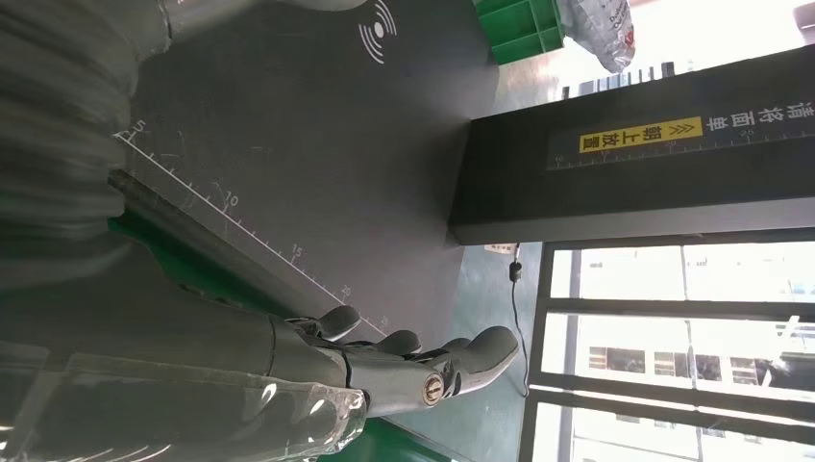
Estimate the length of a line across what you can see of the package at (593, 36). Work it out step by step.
Real size ≈ 7.7 cm
Edges: (570, 36), (633, 36)
Apparent size = 633 - 570 = 63 px
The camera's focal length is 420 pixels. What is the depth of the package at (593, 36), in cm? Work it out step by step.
Distance from the camera = focal length * real size / apparent size = 420 * 7.7 / 63 = 51.3 cm
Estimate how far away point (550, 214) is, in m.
0.353
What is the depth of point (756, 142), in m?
0.297
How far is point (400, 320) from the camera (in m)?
0.322
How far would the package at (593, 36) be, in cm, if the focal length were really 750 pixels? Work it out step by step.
Distance from the camera = focal length * real size / apparent size = 750 * 7.7 / 63 = 91.7 cm
